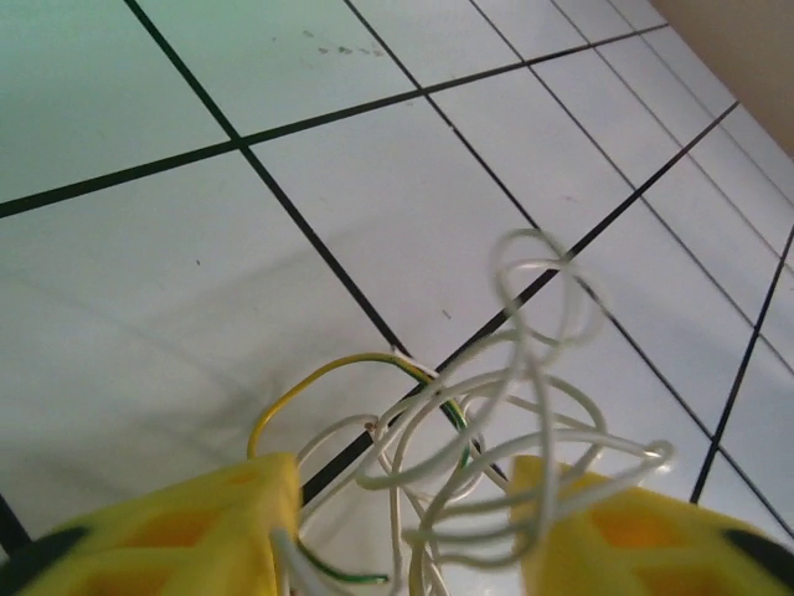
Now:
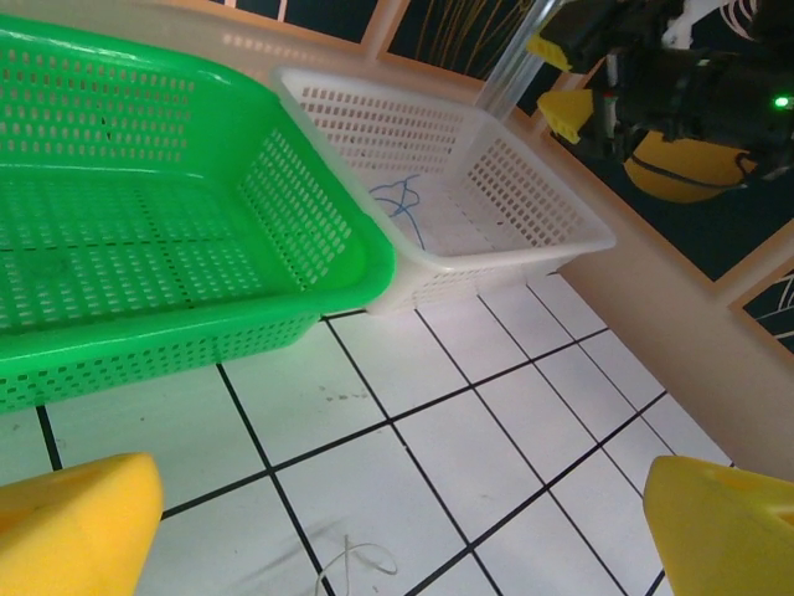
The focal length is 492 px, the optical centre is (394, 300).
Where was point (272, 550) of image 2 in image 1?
[266, 261]
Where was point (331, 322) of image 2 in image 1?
out of view
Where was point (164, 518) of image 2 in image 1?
[35, 206]
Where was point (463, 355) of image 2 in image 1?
[507, 24]
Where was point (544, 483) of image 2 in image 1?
[634, 188]
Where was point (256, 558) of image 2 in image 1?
[238, 272]
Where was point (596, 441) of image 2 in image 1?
[680, 146]
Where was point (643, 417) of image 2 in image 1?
[722, 126]
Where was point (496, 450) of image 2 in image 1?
[572, 144]
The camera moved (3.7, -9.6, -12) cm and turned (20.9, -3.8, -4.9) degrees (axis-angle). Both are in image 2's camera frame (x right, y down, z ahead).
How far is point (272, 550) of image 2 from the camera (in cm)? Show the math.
Match in image 1: (266, 261)
Lens distortion: small
Corrected for the turn = (266, 261) rotated by (-20.9, 3.8, 4.9) degrees = (293, 434)
Parallax in y = 434 - 550 = -116 px
Pixels from centre = 434 - 300 = 134 px
Depth = (focal length * move down - pixels from centre * move ahead) / parallax = (492 * (-9.6) - 134 * (-12)) / (-116) = (-4723.2 - (-1608)) / (-116) = -3115.2 / (-116) = 26.9 cm
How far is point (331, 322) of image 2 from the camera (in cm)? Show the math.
Match in image 1: out of view, so can't triangulate
Depth ≈ 40.4 cm
